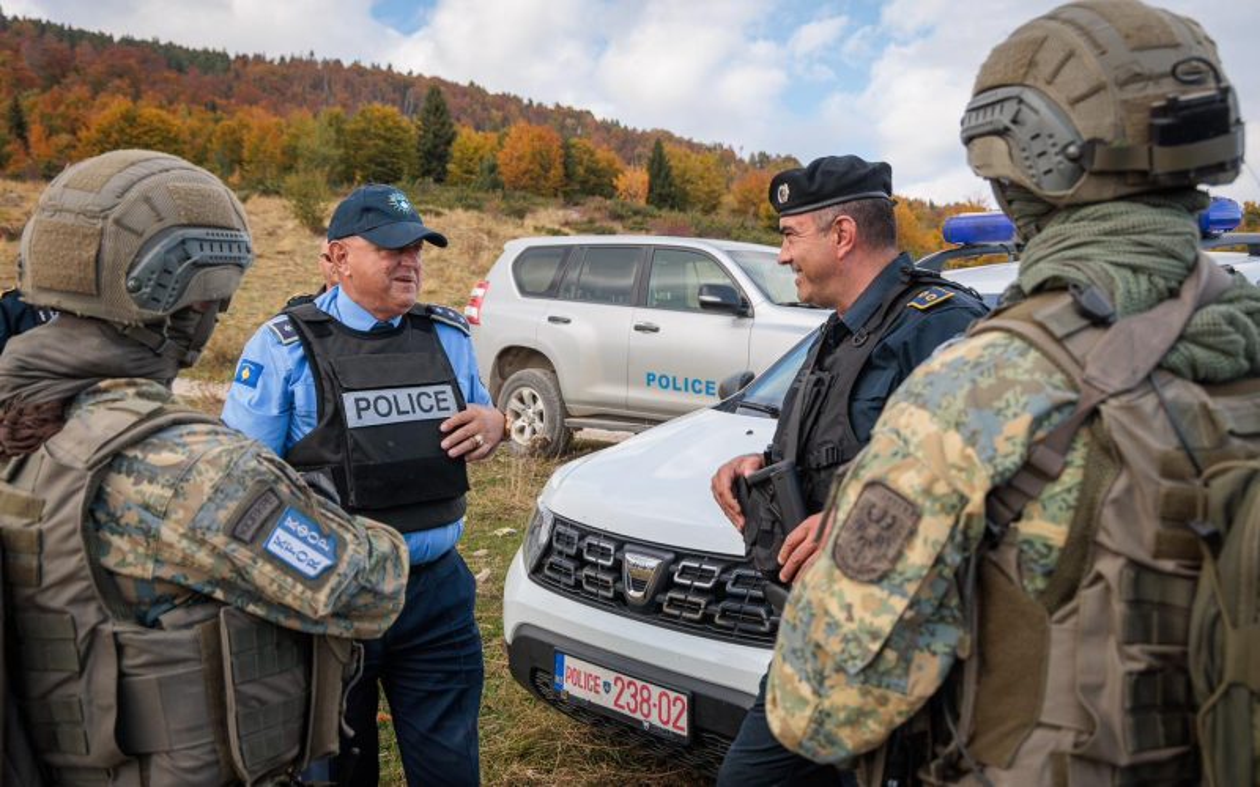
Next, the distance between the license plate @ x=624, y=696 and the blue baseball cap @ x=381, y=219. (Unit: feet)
4.1 feet
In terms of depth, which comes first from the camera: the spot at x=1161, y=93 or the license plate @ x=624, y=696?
the spot at x=1161, y=93
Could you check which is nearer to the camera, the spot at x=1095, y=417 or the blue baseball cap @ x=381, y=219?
the spot at x=1095, y=417
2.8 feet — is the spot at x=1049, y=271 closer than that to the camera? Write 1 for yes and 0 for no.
0
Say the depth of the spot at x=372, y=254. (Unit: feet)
9.8 feet
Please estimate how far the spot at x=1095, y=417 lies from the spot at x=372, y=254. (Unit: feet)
5.7 feet
